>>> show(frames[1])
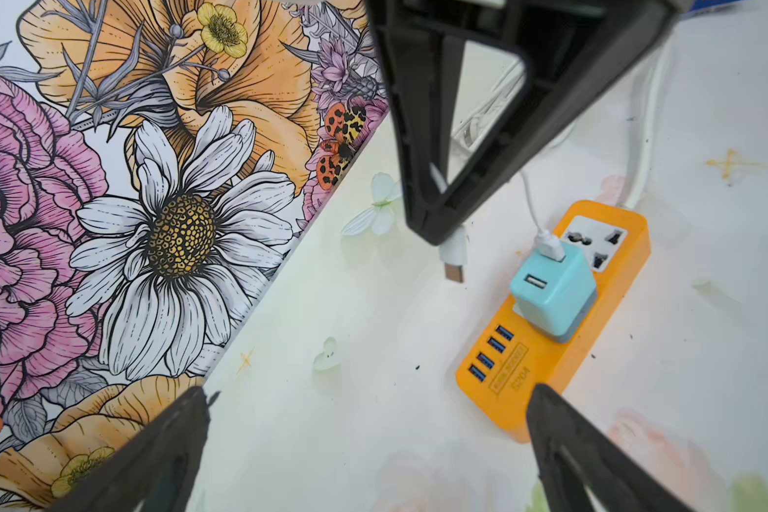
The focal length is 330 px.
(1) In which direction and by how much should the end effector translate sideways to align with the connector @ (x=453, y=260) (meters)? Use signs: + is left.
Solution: -0.028
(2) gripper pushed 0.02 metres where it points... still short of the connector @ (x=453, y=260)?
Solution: Yes.
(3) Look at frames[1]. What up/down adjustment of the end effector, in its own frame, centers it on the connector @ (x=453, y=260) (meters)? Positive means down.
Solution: -0.025
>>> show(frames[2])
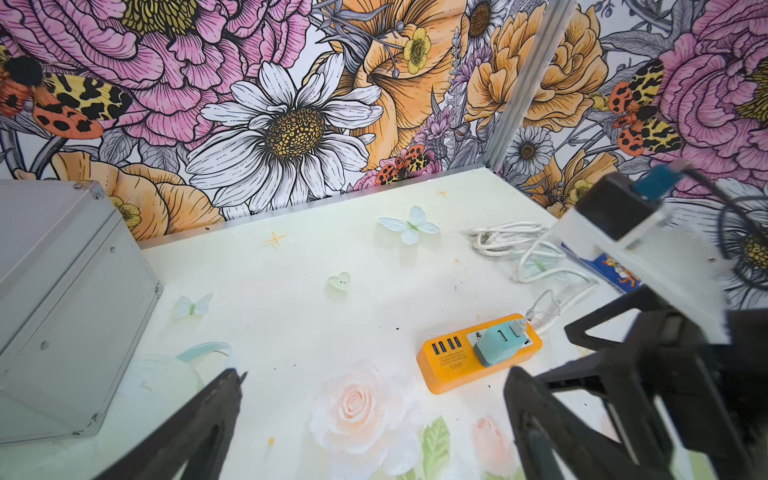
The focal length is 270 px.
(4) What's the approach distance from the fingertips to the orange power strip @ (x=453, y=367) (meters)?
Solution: 0.151
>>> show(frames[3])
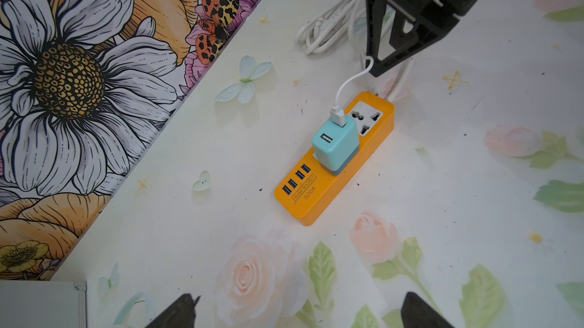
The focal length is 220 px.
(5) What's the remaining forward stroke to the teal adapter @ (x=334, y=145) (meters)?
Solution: 0.125
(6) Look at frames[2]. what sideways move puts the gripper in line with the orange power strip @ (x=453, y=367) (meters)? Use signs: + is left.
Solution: -0.089
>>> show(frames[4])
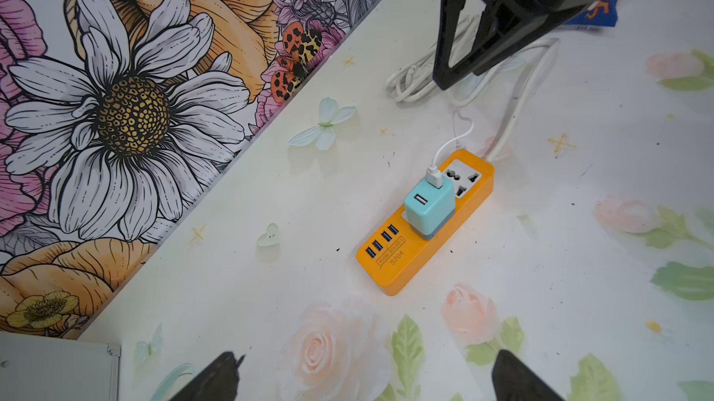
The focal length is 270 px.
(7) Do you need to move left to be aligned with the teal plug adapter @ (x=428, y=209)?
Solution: No.
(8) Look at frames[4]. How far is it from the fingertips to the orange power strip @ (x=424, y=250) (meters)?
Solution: 0.173
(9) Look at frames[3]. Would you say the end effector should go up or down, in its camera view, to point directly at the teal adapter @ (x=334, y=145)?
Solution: up
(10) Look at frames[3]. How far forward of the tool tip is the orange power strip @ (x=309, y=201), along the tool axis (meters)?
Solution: 0.137
